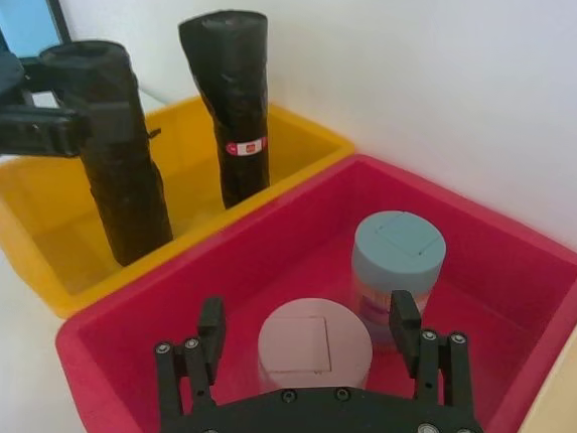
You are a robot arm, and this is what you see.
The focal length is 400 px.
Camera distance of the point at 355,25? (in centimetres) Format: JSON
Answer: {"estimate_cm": 29.6}
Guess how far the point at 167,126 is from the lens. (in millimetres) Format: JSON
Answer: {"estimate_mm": 396}
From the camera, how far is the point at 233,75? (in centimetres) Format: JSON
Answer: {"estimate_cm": 26.4}
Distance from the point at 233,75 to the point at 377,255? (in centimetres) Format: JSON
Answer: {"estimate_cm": 15.2}
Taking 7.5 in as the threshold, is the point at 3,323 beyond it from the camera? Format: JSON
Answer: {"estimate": true}
